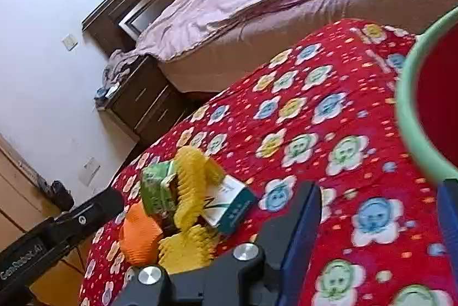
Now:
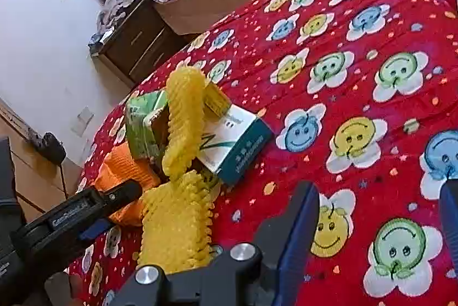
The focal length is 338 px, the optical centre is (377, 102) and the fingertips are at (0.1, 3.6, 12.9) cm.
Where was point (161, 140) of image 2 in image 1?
[174, 199]
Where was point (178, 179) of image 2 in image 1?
[187, 230]
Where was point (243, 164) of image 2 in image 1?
[235, 221]
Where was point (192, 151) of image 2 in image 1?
[197, 210]
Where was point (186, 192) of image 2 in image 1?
[193, 240]
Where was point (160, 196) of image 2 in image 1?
[173, 243]
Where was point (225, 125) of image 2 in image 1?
[222, 191]
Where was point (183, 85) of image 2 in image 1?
[188, 162]
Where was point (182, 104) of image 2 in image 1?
[188, 176]
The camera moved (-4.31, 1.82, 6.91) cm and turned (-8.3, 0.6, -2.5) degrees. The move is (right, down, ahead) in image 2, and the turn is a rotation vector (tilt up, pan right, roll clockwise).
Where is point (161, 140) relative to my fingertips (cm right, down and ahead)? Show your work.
Same point in image 1: (174, 199)
Lens distortion: too large to triangulate
Depth by eye: about 22.5 cm
Right of the camera: about -16.9 cm
Down from the camera: about 3.0 cm
Offset = (right, down, depth) - fingertips = (-16.9, 3.0, 22.5) - (0.1, 3.6, 12.9) = (-17.0, -0.6, 9.6) cm
Between the fingers? no
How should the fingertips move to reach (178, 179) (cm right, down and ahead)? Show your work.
Same point in image 1: (187, 230)
Lens distortion: too large to triangulate
Depth by eye: about 19.7 cm
Right of the camera: about -13.5 cm
Down from the camera: about 5.2 cm
Offset = (right, down, depth) - fingertips = (-13.5, 5.2, 19.7) - (0.1, 3.6, 12.9) = (-13.6, 1.6, 6.8) cm
Between the fingers? no
